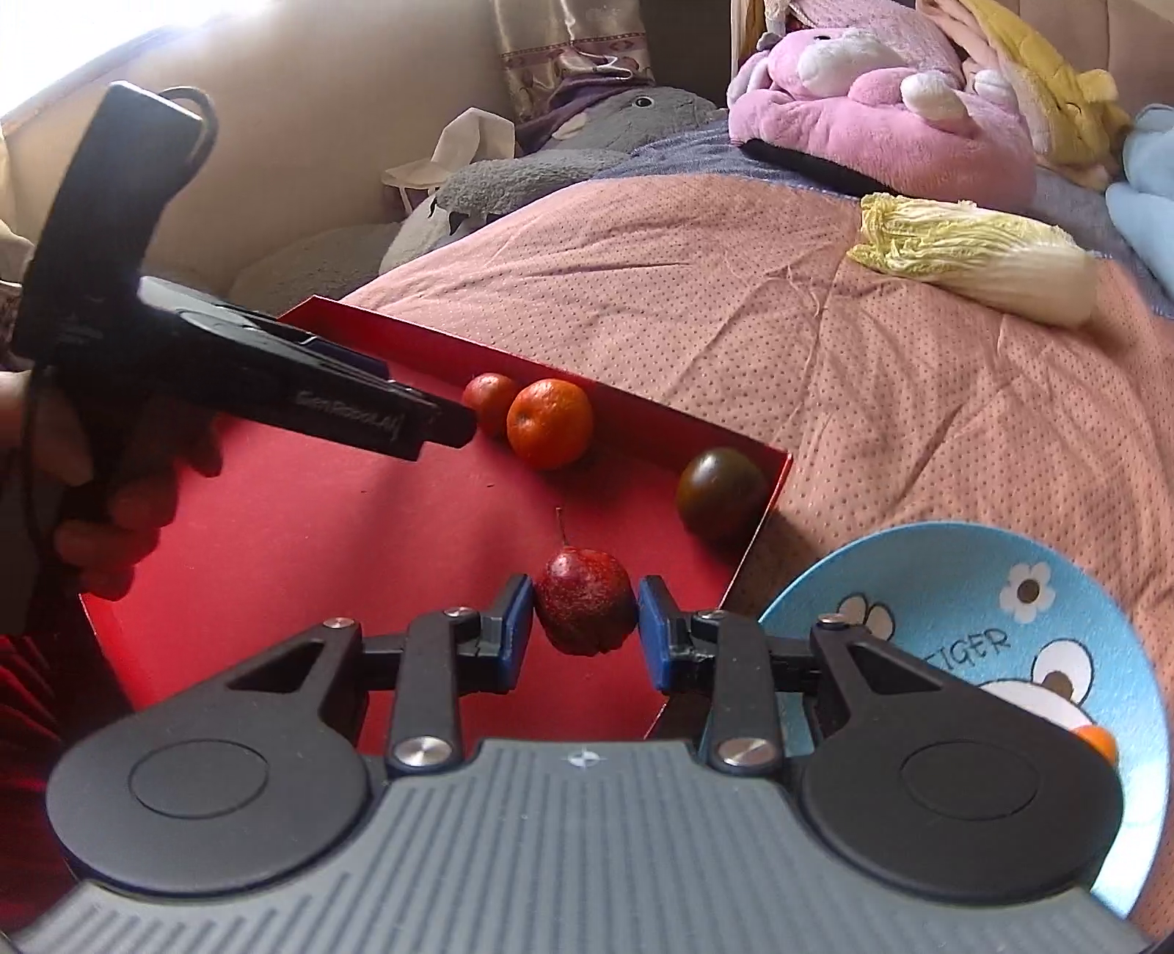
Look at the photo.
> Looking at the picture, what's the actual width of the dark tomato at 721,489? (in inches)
1.4 in
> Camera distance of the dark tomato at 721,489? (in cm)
20.6 cm
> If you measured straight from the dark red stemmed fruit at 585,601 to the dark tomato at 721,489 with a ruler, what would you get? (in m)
0.100 m
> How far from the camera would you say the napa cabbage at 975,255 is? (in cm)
30.5 cm
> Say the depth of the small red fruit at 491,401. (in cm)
26.2 cm
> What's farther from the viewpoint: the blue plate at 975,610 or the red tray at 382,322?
the red tray
